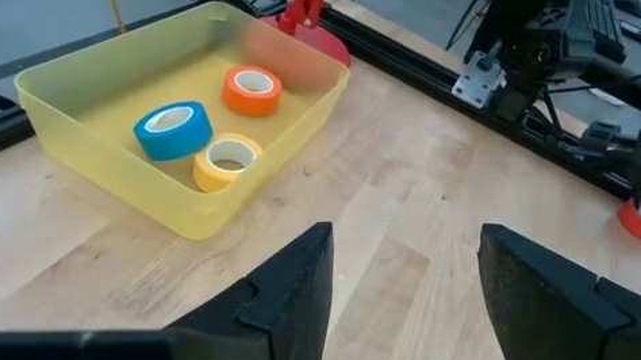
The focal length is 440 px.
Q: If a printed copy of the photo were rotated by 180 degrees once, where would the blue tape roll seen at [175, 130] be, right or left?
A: right
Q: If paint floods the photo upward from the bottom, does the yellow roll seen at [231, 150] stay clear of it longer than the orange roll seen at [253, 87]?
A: no
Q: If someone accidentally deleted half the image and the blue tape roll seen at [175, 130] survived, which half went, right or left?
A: right
